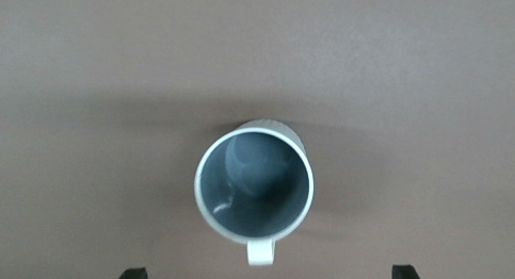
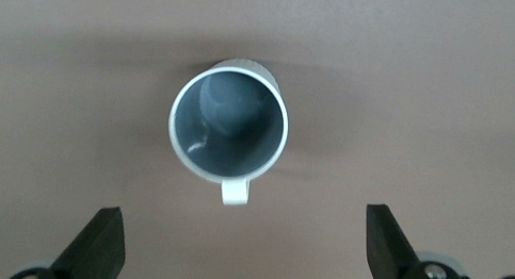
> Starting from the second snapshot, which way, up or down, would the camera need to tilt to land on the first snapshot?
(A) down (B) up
(B)
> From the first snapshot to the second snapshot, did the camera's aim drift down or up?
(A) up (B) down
(B)
